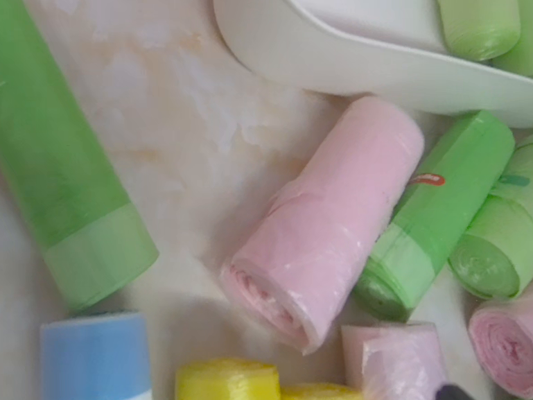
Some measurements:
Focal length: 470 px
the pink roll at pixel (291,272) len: 136 mm
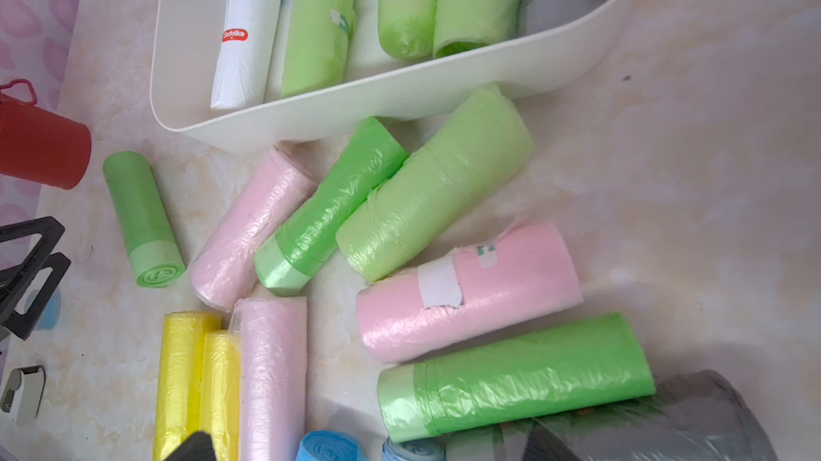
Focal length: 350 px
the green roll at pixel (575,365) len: 145 mm
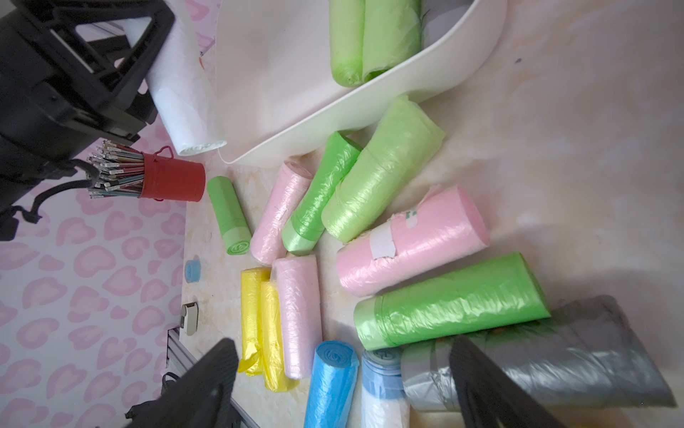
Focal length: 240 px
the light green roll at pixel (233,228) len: 147 mm
